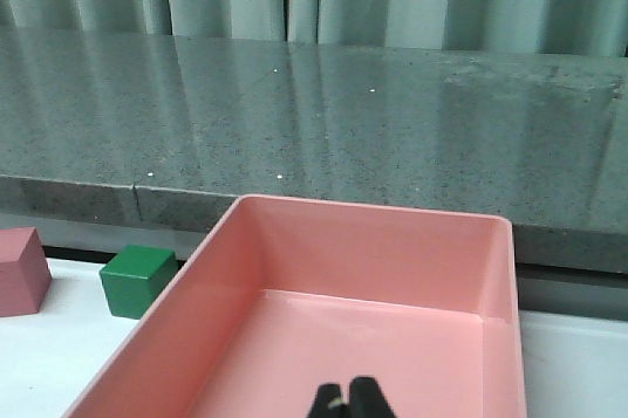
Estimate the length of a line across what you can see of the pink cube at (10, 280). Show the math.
True size ≈ 7.8 cm
Opposite edges: (6, 230), (13, 315)
Size in the image = √((13 − 6)² + (315 − 230)²) = 85 px
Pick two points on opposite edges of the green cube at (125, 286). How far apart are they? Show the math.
True size ≈ 6.8 cm
Opposite edges: (109, 308), (156, 248)
Size in the image = √((156 − 109)² + (308 − 248)²) = 76 px
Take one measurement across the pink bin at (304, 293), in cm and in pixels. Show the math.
True size ≈ 24.9 cm
Opposite edges: (90, 383), (522, 366)
Size in the image = √((522 − 90)² + (383 − 366)²) = 432 px
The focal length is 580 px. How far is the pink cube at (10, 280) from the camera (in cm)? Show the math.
Distance from the camera = focal length × true size / size in the image = 580 × 7.8 / 85 = 53.2 cm
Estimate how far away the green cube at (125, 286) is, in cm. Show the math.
Distance from the camera = focal length × true size / size in the image = 580 × 6.8 / 76 = 51.9 cm
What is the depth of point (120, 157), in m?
0.594
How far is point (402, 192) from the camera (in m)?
0.552
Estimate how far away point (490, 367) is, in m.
0.444
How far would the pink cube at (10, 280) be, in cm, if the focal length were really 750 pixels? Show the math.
Distance from the camera = focal length × true size / size in the image = 750 × 7.8 / 85 = 68.8 cm
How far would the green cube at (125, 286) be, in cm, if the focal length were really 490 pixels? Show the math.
Distance from the camera = focal length × true size / size in the image = 490 × 6.8 / 76 = 43.8 cm
